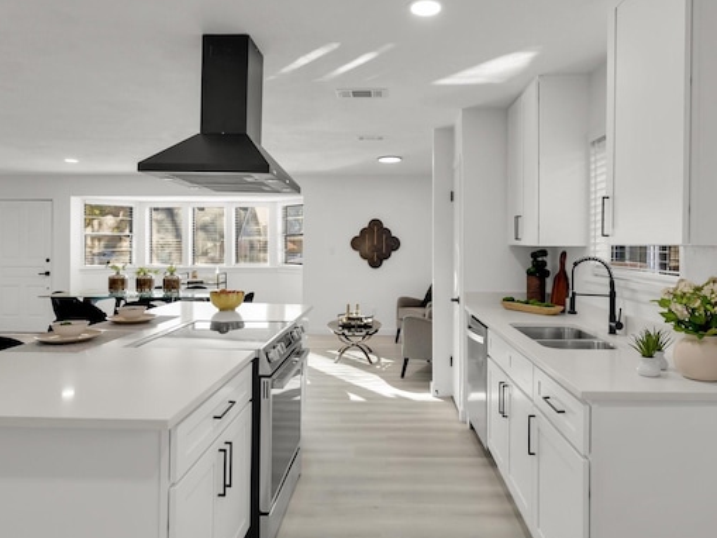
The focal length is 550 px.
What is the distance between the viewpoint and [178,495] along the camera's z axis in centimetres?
165

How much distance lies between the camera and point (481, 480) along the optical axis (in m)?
3.23

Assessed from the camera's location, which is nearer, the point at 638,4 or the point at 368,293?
the point at 638,4

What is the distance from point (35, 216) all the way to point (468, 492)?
26.3 feet

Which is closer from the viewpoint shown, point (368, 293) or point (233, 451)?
point (233, 451)

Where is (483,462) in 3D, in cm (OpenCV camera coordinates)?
(79, 121, 350)

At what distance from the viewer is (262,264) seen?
909 centimetres

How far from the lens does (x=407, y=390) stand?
5.16 m

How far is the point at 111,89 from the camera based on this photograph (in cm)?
371

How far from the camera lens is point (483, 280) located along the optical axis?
425 centimetres

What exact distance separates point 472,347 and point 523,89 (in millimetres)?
1799

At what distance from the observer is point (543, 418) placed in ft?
7.38

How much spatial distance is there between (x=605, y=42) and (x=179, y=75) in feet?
8.01

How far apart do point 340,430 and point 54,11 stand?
309cm

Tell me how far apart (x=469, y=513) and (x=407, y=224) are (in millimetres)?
5779

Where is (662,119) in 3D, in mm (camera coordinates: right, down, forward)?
(1052, -519, 1854)

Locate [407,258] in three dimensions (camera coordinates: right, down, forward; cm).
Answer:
(75, -16, 833)

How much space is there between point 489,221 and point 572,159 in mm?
940

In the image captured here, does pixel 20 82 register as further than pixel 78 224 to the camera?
No

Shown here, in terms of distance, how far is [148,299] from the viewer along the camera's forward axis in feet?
20.6

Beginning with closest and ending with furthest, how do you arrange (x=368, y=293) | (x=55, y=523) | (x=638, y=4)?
1. (x=55, y=523)
2. (x=638, y=4)
3. (x=368, y=293)

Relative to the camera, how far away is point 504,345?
9.65ft

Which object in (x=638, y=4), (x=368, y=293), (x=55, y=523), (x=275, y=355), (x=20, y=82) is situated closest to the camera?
(x=55, y=523)
